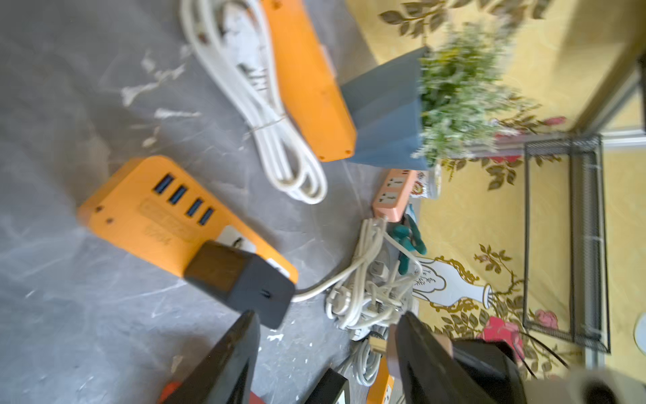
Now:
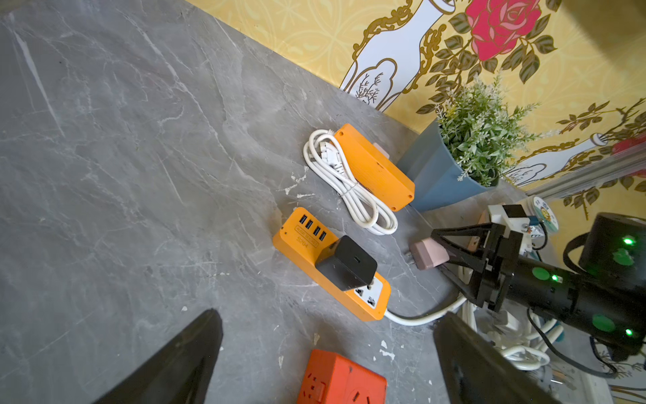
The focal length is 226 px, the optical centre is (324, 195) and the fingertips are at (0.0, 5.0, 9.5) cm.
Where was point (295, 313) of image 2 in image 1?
[136, 342]
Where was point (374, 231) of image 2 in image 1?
[293, 196]
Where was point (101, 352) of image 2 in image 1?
out of view
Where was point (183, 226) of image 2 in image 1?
out of view
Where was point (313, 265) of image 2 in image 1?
[179, 275]
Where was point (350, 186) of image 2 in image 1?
[272, 119]
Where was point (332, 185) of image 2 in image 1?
[238, 106]
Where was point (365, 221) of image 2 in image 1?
[283, 180]
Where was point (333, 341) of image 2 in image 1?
[205, 354]
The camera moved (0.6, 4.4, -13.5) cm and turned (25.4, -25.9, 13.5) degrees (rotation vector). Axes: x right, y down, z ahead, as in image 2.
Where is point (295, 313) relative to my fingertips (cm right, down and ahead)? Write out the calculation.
In image 1: (136, 342)
Lens distortion: small
With the camera's turn undone = (136, 342) rotated by (-25.4, 25.9, -13.5) degrees = (274, 526)
Disparity in y = 526 − 313 = 213 px
Pixels from centre = 526 − 195 = 331 px
Depth = (focal length × move down − pixels from centre × move ahead) ÷ disparity = (226 × 4.4 − 331 × (-13.5)) ÷ 213 = (994.4 − (-4468.5)) ÷ 213 = 5462.9 ÷ 213 = 25.6 cm
Right of the camera ≈ -3.3 cm
Down from the camera ≈ 12.5 cm
From the fingertips = (right, down, depth) − fingertips = (-3.3, 12.5, 25.6) − (0.0, 5.0, 9.5) = (-3.3, 7.5, 16.1) cm
Between the fingers? no
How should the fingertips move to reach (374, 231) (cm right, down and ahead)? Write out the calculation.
In image 1: (293, 196)
Lens distortion: small
With the camera's turn undone = (293, 196) rotated by (-25.4, 25.9, -13.5) degrees = (416, 302)
Disparity in y = 302 − 231 = 71 px
Pixels from centre = 302 − 195 = 107 px
Depth = (focal length × move down − pixels from centre × move ahead) ÷ disparity = (226 × 4.4 − 107 × (-13.5)) ÷ 71 = (994.4 − (-1444.5)) ÷ 71 = 2438.9 ÷ 71 = 34.4 cm
Right of the camera ≈ 7.5 cm
Down from the camera ≈ 5.0 cm
From the fingertips = (right, down, depth) − fingertips = (7.5, 5.0, 34.4) − (0.0, 5.0, 9.5) = (7.5, 0.0, 24.9) cm
Between the fingers? no
